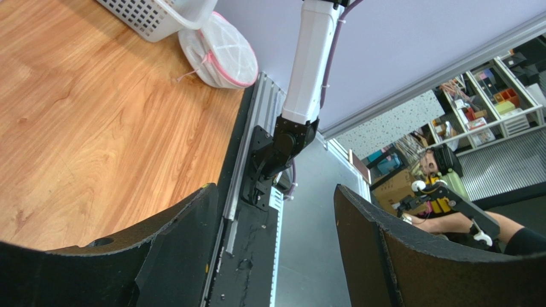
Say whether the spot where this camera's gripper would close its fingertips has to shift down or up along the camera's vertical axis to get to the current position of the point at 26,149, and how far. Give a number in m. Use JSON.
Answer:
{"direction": "up", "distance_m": 0.027}

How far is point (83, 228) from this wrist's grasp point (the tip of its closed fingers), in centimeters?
27.8

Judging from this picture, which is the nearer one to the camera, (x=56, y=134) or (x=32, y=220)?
(x=32, y=220)

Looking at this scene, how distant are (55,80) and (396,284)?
439 millimetres

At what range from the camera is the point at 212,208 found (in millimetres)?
136

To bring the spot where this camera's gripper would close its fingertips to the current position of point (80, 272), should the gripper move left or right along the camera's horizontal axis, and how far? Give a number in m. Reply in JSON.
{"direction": "left", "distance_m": 0.033}

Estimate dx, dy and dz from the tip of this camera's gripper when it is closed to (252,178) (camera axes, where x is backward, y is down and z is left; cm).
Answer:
(-40.5, 2.6, 4.8)

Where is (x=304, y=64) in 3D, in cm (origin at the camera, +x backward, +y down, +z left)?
(-45.1, -14.9, -4.5)

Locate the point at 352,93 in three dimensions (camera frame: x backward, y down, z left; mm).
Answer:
(-806, -182, -219)

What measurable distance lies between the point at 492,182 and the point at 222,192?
456.2cm

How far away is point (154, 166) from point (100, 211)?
0.323ft

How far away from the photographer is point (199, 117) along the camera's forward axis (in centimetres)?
52.2

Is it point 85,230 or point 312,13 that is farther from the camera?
point 312,13

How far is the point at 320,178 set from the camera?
0.789 meters

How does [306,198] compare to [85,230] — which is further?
[306,198]

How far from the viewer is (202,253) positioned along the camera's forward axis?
11.9 centimetres

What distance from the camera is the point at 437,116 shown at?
99.86 inches

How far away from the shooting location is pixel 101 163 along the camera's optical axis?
353 mm

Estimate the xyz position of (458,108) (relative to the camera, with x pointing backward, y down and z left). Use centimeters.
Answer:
(-409.3, -71.1, -270.6)

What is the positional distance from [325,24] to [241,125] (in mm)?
282

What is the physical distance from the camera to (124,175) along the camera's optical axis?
37.0 centimetres

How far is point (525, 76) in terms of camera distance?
155.57 inches

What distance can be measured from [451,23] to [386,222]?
0.745m

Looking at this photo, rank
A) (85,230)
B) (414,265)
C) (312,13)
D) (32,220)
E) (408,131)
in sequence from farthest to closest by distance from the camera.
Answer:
1. (408,131)
2. (312,13)
3. (85,230)
4. (32,220)
5. (414,265)

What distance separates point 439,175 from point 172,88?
414.4cm

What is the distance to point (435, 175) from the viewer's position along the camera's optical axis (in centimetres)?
385.1

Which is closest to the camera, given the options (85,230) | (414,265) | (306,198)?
(414,265)
